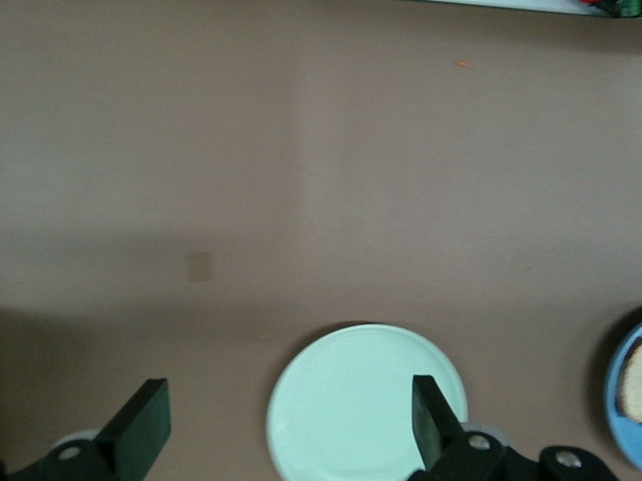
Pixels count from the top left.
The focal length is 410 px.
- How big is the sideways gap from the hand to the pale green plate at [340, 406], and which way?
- 1.3 inches to the right.
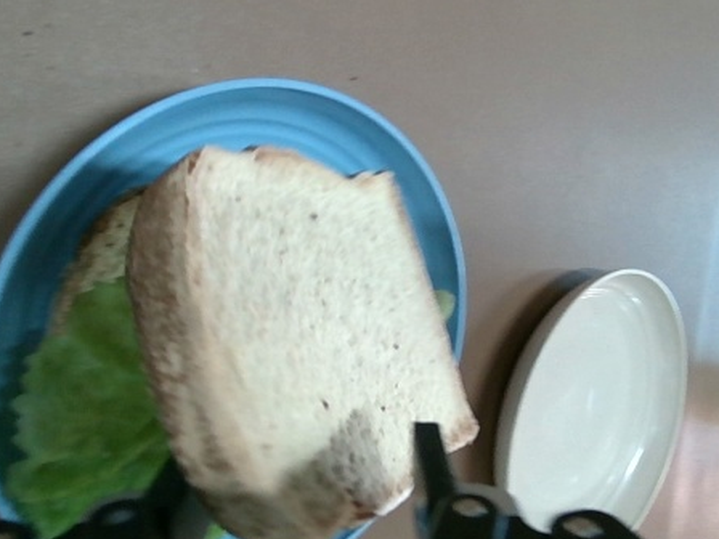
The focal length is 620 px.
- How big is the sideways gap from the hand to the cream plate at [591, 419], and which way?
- 6.8 inches to the right.
